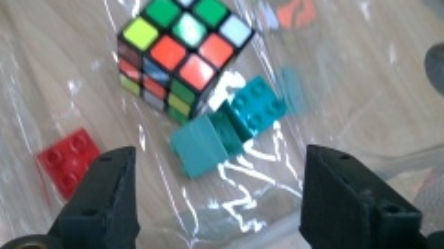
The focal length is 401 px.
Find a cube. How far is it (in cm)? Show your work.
Pixel: (184, 48)
Edge pixels: (136, 16), (218, 79)
Span in the image = √((218 - 136)² + (79 - 16)²) = 103 px
Real span ≈ 5.5 cm
Distance = focal length · real span / span in the image = 401 · 5.5 / 103 = 21.4 cm
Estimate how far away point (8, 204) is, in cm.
23.6
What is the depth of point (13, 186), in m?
0.24
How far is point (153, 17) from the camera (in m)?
0.22
